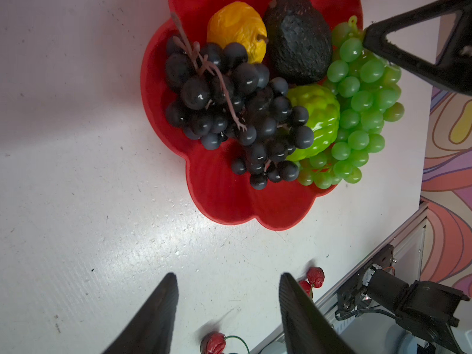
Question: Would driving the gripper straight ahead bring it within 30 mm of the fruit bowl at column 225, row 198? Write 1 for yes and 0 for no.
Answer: 1

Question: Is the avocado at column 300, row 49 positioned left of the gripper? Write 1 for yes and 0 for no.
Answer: 0

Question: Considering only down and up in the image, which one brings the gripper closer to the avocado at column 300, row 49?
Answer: Up

